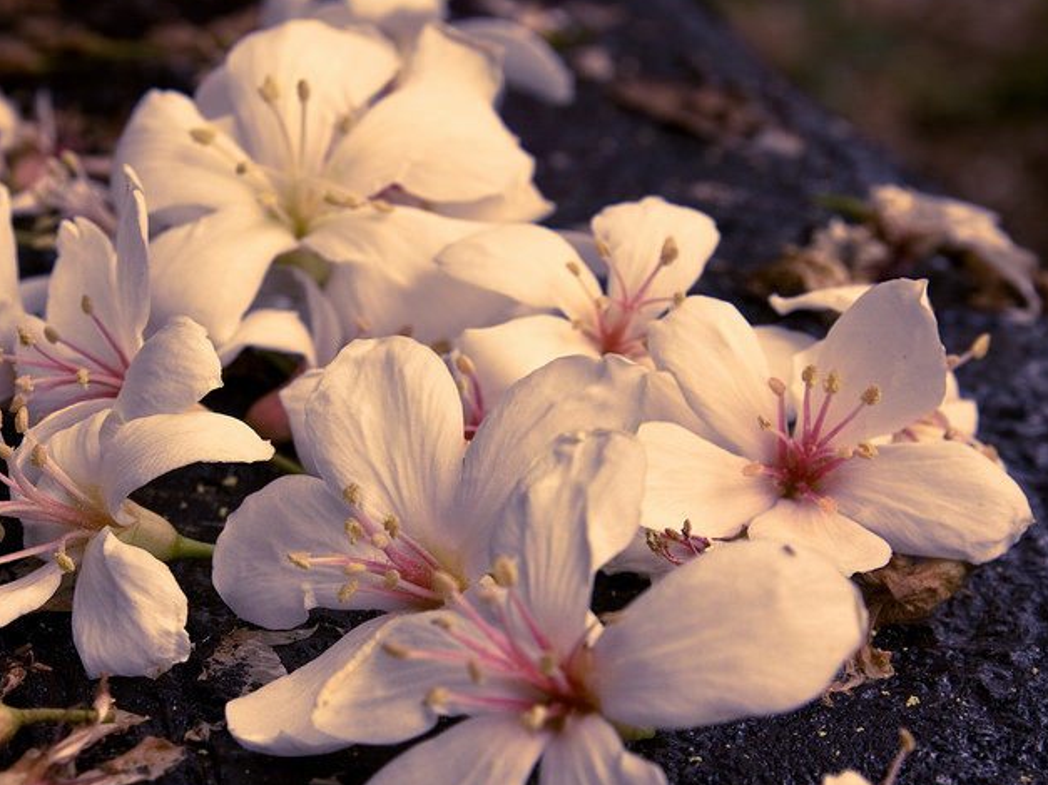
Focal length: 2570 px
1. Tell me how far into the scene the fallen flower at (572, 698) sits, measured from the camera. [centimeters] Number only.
20.5
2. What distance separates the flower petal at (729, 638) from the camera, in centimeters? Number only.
19.8
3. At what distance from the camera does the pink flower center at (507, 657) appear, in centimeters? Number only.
20.6
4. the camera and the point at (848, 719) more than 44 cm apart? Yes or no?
no
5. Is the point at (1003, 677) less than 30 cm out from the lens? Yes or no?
yes
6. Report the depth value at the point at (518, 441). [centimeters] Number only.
21.5
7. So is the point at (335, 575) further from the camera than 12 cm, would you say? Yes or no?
yes
